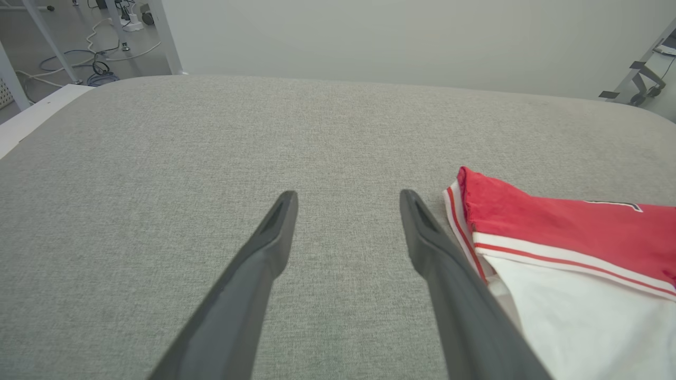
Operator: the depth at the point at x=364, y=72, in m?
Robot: 0.632 meters or so.
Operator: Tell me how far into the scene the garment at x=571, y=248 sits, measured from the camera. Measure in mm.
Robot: It's about 197 millimeters away.
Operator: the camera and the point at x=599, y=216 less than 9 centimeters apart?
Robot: No.
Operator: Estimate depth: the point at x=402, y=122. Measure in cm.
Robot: Depth: 31.8 centimeters.
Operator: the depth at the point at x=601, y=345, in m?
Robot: That's 0.159 meters.
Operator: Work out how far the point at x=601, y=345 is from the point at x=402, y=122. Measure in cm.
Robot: About 26.1 centimeters apart.
